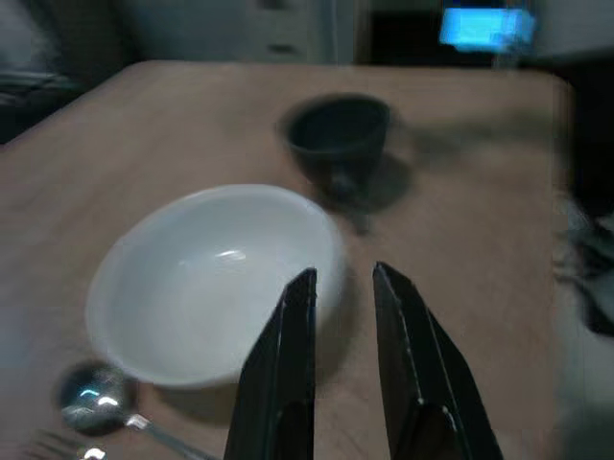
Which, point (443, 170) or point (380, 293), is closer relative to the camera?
point (380, 293)

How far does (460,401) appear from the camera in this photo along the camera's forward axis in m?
0.07

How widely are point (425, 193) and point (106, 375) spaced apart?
0.950 feet

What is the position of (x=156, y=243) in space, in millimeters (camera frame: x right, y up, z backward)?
(-114, -12, -292)

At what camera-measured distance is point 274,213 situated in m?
0.30

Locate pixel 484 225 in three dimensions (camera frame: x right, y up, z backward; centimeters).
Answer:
(14.4, 0.1, -32.0)

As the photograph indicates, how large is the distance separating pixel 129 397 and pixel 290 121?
26.0 cm

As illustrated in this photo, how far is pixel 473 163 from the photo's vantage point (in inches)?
15.15

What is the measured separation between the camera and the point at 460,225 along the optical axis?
323mm

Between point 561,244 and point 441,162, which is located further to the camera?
point 441,162

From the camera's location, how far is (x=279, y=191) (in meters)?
0.30

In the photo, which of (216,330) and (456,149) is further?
(456,149)

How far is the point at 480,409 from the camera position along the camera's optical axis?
65 millimetres

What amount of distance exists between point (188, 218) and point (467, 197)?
0.789 ft

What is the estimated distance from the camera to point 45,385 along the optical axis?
248 mm

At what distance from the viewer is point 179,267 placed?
0.29 m

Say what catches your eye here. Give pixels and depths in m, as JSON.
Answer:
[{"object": "bowl", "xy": [216, 278], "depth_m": 0.295}]

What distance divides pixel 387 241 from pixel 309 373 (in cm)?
25.4
